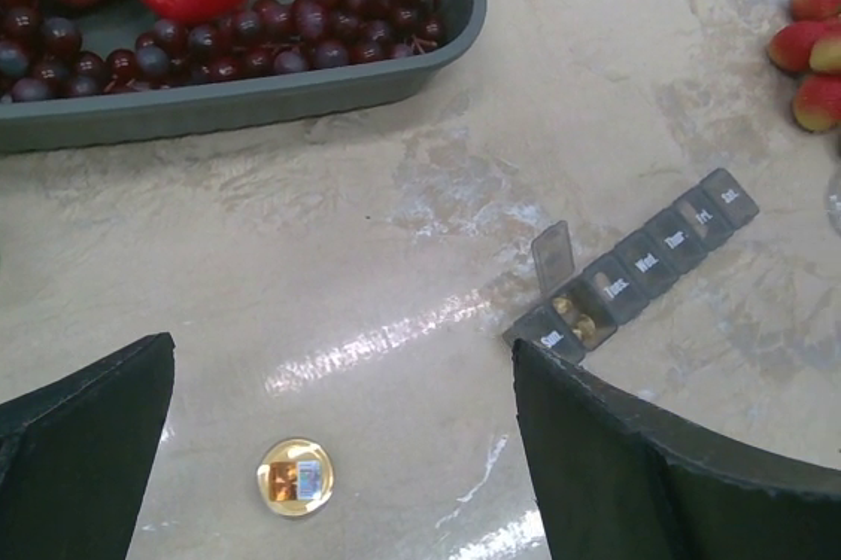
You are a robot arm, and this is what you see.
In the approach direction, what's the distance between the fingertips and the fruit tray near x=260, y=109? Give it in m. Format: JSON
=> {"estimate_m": 0.213}
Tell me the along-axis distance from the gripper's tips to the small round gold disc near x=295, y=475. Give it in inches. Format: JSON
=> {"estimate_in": 1.2}
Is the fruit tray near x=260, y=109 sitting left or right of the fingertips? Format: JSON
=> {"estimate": "left"}
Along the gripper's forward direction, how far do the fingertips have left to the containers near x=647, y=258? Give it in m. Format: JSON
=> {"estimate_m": 0.152}
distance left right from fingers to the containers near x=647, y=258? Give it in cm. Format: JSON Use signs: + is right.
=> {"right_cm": 17.7}
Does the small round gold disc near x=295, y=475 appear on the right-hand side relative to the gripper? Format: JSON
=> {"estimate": false}
